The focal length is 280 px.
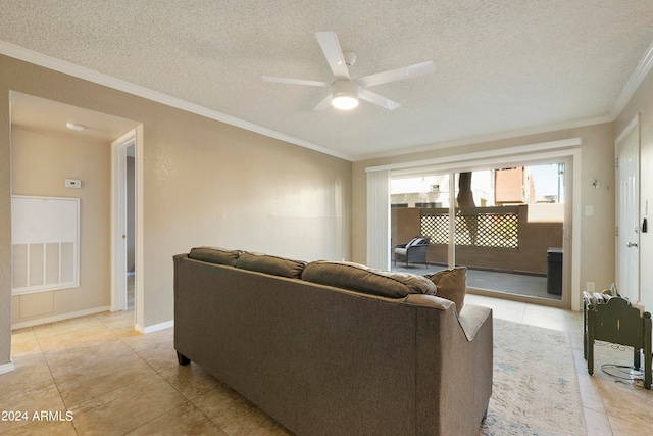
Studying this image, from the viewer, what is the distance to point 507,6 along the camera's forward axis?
5.43 ft

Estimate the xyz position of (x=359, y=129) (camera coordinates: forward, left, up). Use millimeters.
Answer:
(3887, -454, 1216)

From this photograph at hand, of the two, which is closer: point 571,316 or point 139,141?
point 139,141

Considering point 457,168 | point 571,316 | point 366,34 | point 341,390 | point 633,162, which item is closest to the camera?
point 341,390

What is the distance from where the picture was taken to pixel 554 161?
3752mm

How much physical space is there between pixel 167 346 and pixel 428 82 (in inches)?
130

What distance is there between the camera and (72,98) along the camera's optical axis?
7.79 ft

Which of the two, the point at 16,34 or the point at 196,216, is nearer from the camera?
the point at 16,34

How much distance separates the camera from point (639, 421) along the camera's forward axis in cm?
156

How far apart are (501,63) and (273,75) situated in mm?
1851

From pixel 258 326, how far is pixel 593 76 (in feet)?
10.9

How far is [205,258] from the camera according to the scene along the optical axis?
2002mm

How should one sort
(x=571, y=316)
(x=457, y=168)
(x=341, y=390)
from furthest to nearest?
1. (x=457, y=168)
2. (x=571, y=316)
3. (x=341, y=390)

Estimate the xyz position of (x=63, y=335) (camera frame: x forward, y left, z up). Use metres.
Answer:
(2.73, 2.53, -1.13)

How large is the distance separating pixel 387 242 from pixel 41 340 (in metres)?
4.55

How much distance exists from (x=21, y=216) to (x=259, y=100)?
8.89ft

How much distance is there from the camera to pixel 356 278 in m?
1.19

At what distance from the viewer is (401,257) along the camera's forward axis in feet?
17.9

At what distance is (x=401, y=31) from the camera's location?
1877 mm

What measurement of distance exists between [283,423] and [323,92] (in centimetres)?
265

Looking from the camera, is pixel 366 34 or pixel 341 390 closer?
pixel 341 390

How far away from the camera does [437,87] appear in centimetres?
265

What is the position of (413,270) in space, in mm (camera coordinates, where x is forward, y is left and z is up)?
(5289, -1626, -970)
